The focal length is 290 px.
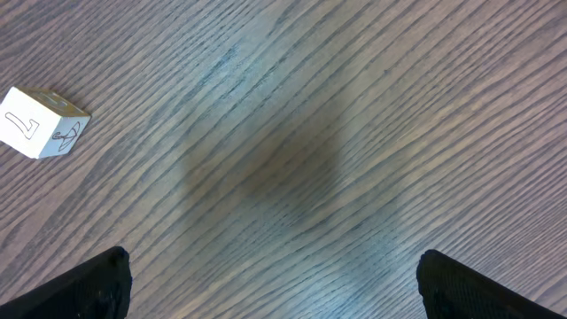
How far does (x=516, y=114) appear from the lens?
0.203 meters

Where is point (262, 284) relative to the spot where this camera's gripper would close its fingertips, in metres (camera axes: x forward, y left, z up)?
(0.119, 0.013, -0.059)

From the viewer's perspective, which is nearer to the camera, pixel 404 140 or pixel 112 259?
pixel 112 259

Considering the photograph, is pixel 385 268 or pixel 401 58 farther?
pixel 385 268

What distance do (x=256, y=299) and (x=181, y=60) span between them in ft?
0.586

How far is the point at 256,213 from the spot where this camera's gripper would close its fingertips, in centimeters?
11.2

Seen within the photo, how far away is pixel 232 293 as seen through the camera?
8.40 inches

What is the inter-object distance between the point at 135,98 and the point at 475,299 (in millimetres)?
201

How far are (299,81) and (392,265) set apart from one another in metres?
0.152

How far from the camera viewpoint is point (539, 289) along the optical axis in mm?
224

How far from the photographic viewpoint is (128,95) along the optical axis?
18.9cm

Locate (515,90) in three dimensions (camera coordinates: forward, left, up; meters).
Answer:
(0.200, -0.165, 0.047)

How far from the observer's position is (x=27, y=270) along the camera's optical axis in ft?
0.667

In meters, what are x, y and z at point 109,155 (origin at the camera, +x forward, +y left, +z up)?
(0.194, 0.116, 0.002)

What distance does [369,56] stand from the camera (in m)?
0.192

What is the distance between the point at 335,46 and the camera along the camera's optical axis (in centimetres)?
19.0

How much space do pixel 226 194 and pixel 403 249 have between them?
0.451 ft

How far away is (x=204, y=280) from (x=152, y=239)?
4.8 centimetres

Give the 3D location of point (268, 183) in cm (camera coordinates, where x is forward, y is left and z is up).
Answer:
(20.2, 0.8, -1.8)

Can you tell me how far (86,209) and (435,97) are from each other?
25.5 centimetres

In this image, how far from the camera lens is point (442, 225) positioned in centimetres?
21.3

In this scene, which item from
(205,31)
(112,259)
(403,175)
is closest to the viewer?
(112,259)

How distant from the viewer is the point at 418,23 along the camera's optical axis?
0.190m

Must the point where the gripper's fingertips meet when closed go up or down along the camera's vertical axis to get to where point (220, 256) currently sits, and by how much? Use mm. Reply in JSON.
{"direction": "down", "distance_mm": 36}

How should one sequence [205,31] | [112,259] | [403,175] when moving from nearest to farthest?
[112,259] < [205,31] < [403,175]

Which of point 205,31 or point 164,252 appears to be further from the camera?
point 164,252

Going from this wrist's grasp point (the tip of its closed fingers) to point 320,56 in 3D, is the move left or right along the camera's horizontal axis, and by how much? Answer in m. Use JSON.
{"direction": "right", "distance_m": 0.026}
